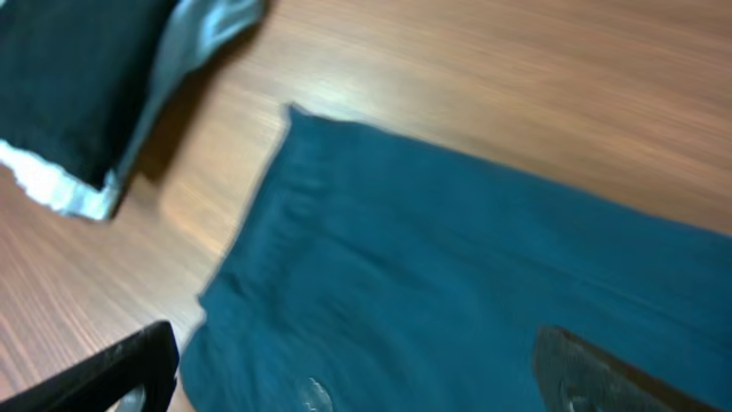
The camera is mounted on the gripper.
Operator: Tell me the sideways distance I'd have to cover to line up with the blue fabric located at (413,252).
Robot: Close to 31 millimetres to the right.
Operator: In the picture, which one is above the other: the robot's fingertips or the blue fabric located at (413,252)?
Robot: The blue fabric located at (413,252) appears above the robot's fingertips in the picture.
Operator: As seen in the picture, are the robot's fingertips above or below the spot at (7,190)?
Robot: In the picture, the robot's fingertips are below the spot at (7,190).
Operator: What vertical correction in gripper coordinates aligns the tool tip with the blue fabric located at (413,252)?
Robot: Go 53 millimetres down.
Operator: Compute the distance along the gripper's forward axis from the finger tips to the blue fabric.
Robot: 129 millimetres from the fingertips.
